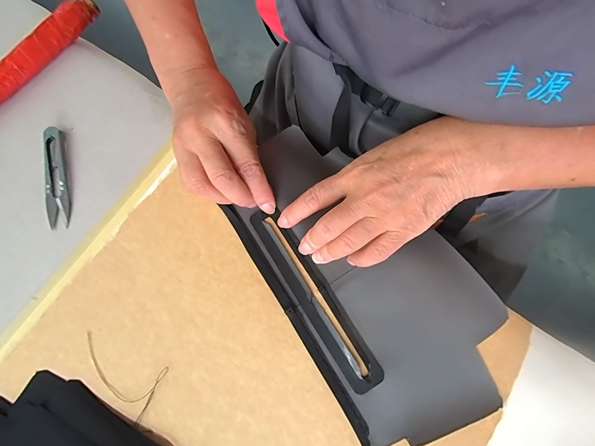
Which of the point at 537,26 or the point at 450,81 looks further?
the point at 450,81

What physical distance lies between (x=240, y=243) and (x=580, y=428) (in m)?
0.312

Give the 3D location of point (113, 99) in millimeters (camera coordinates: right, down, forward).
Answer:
(-197, -132, 323)

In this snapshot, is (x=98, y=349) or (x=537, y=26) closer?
(x=537, y=26)

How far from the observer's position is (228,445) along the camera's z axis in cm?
24.6

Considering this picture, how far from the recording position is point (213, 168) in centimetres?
24.1

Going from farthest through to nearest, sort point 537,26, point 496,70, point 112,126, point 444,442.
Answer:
point 112,126
point 444,442
point 496,70
point 537,26

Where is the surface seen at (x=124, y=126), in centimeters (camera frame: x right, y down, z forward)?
(-17.9, -10.0, 31.4)

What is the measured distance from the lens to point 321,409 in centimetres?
25.2

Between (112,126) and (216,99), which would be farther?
(112,126)

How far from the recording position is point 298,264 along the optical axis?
27.8 cm

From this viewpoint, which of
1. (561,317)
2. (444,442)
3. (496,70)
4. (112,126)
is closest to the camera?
(496,70)

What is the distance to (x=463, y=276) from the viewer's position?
0.266 meters

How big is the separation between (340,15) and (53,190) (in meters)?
0.300

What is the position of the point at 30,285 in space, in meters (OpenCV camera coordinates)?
(-0.243, 0.056, 0.275)

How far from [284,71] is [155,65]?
0.574 feet

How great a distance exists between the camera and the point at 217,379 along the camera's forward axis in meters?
0.257

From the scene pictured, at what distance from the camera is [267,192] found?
0.890ft

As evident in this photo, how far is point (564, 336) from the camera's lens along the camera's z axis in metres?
1.601

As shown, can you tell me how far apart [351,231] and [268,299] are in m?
0.099

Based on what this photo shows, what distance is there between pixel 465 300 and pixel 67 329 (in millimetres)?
348

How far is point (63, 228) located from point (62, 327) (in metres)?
0.091

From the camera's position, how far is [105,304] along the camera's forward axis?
27.2cm
